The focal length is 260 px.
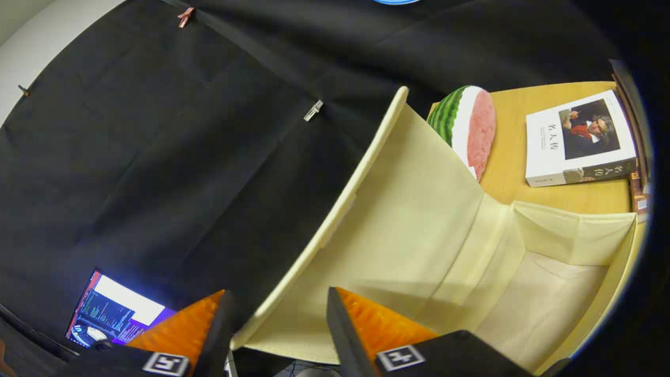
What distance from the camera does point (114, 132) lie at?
2.024ft

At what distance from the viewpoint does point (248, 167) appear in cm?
85.2

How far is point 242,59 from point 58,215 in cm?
97.1

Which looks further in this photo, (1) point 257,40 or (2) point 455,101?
(1) point 257,40

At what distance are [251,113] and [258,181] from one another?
0.919 ft

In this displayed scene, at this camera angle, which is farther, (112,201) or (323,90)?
(323,90)

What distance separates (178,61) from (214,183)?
0.557 m

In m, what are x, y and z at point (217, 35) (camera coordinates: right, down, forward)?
(-0.424, -0.702, 0.774)

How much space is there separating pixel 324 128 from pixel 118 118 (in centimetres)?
77.1

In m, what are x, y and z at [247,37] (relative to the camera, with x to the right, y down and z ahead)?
(-0.293, -0.656, 0.774)

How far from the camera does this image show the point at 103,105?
0.584 meters

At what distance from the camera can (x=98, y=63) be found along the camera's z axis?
1.783ft

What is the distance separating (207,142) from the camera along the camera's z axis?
778 millimetres

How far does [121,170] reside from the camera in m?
0.635

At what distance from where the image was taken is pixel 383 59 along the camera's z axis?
2.305 ft

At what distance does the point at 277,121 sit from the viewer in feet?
2.959

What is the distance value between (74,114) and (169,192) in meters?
0.522

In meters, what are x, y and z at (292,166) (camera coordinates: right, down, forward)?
(-0.152, -0.094, 0.925)

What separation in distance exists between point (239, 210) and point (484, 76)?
0.925 meters

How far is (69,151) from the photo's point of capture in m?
0.522
